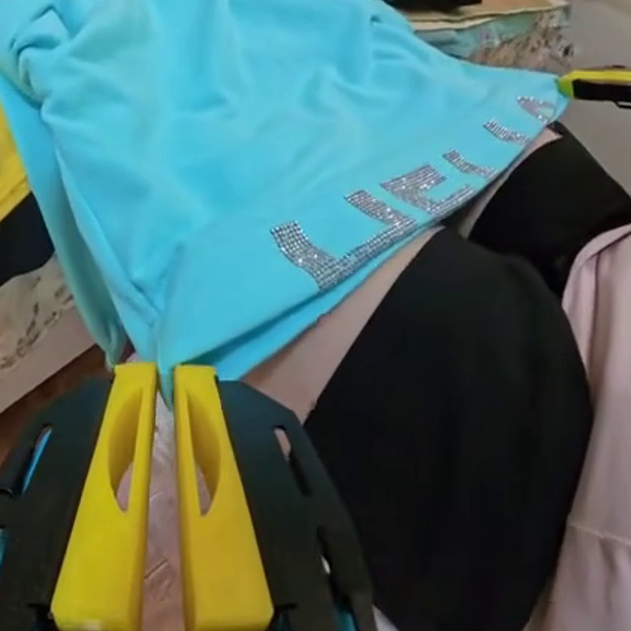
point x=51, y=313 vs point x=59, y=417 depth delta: 43 cm
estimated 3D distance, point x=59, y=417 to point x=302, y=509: 6 cm
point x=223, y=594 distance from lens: 6 cm
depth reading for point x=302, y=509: 8 cm
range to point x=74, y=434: 8 cm
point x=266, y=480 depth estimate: 8 cm
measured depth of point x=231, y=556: 7 cm
